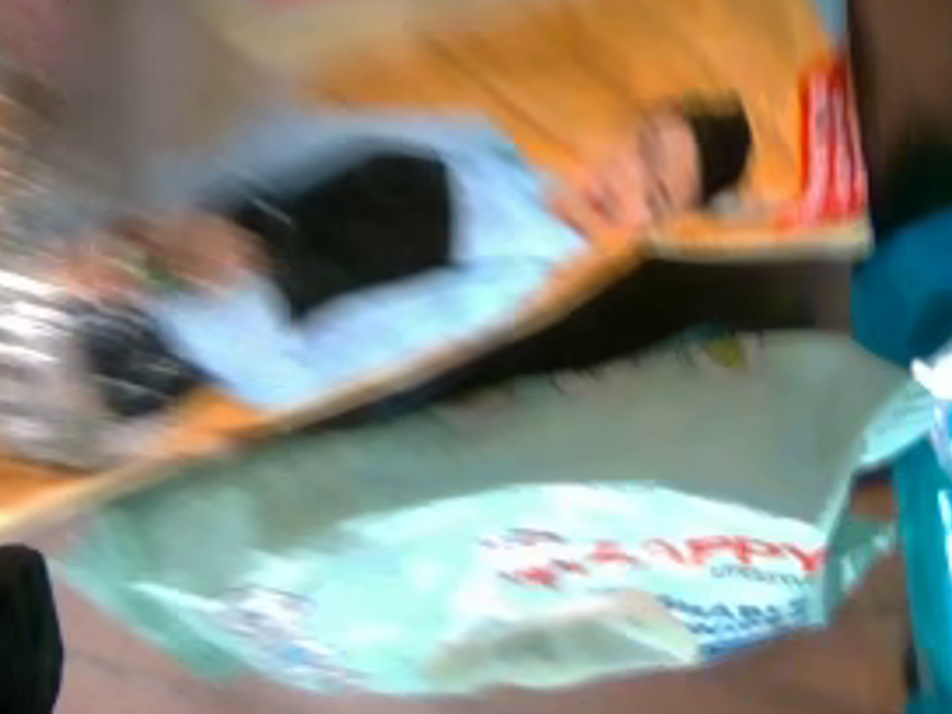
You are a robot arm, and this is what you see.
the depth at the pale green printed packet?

14.7cm

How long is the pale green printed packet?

10.0cm

